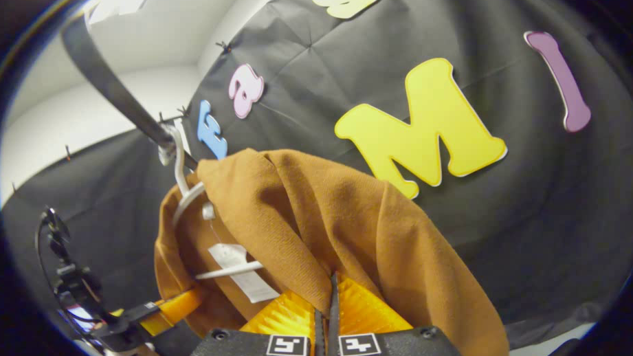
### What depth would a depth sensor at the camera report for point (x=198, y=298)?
approx. 198 mm

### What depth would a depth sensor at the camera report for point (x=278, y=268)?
approx. 117 mm

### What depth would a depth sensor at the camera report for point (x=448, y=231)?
approx. 462 mm

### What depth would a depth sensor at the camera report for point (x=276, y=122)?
approx. 703 mm

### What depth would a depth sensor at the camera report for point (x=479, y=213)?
approx. 409 mm

